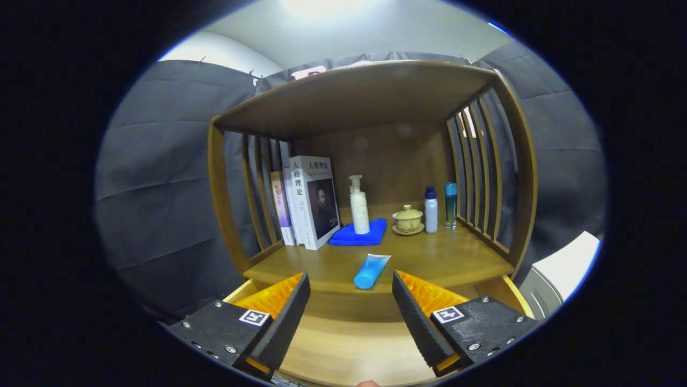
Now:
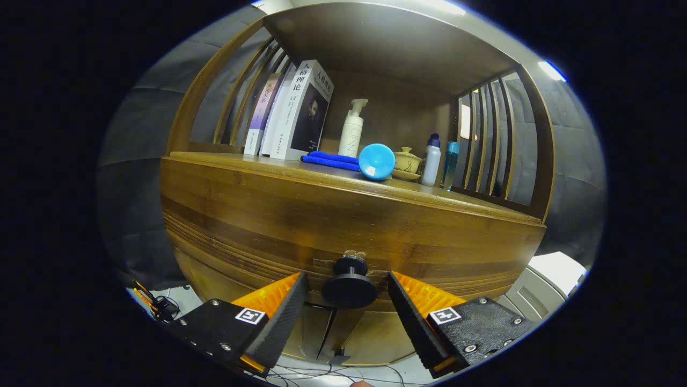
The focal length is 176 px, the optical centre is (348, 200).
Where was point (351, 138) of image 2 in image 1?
[360, 214]
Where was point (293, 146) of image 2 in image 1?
[318, 237]
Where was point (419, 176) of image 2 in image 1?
[423, 229]
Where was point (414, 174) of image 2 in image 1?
[418, 229]
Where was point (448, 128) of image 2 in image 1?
[444, 160]
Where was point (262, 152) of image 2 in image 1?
[298, 243]
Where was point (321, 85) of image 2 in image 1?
[318, 171]
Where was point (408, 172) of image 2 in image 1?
[412, 231]
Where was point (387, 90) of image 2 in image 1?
[376, 144]
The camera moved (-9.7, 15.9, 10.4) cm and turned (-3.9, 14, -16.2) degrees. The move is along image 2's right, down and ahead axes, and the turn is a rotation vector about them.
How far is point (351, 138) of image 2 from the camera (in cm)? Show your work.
In image 1: (360, 214)
Lens distortion: too large to triangulate
Estimated depth: about 36.8 cm
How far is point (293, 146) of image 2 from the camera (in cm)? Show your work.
In image 1: (318, 237)
Lens distortion: too large to triangulate
Estimated depth: about 31.8 cm
